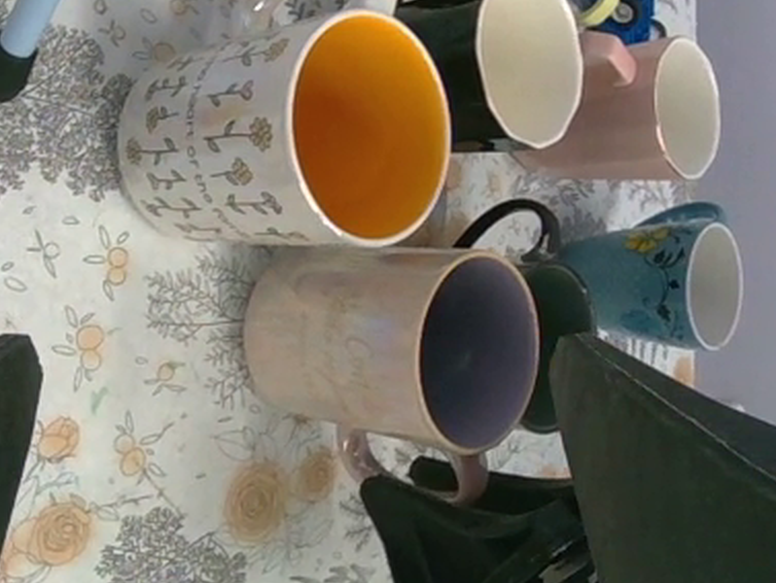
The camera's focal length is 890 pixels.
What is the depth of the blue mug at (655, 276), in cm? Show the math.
Actual span ≈ 8.1 cm
Edge pixels: (638, 226), (680, 347)
Span in pixels = sqrt((680 - 638)^2 + (347 - 226)^2) = 128 px
Depth = focal length * actual span / span in pixels = 890 * 8.1 / 128 = 56.3 cm
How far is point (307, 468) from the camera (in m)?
0.465
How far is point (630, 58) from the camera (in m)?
0.494
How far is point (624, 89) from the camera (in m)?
0.500
